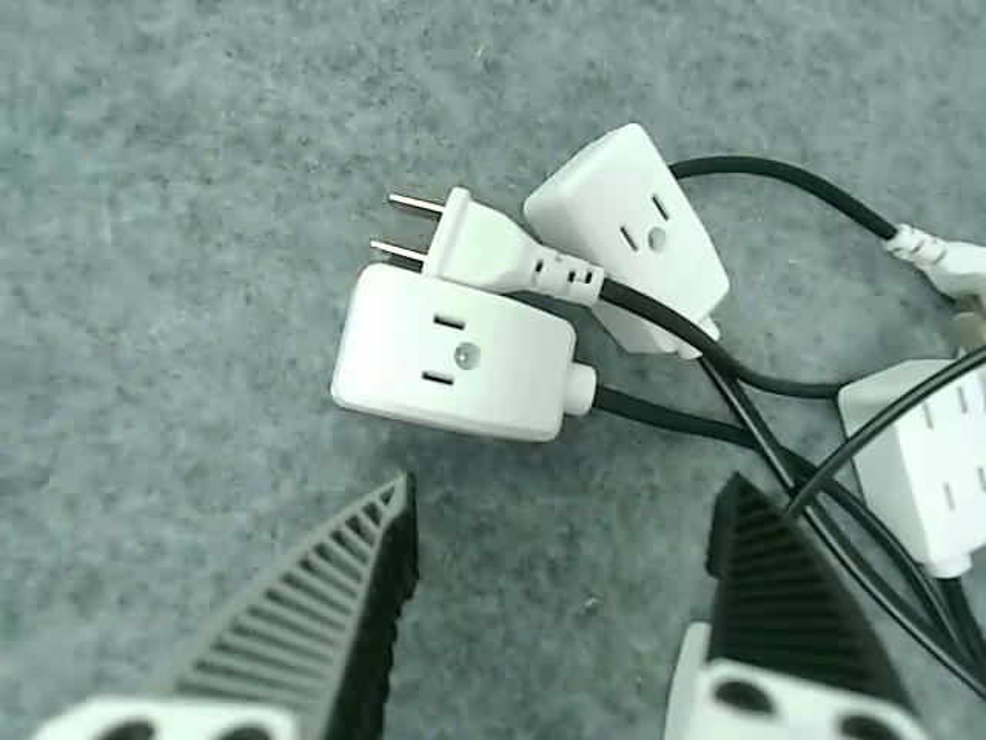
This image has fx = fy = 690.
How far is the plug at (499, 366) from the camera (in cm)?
15.2
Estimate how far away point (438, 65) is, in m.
0.181
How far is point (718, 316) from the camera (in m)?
0.192
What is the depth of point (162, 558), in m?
0.141
